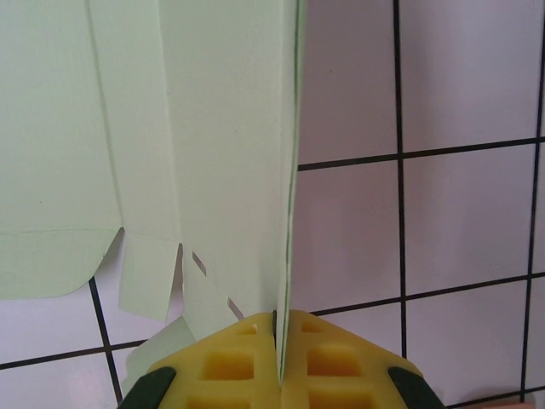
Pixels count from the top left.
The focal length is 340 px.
From the lens, the spot at pixel (x=103, y=80) is about 16.0 centimeters away.
The spot at pixel (x=503, y=341) and the spot at pixel (x=446, y=240) are 10.1 centimeters apart.
The camera is separated from the spot at pixel (x=356, y=142) by 20.9 centimeters.
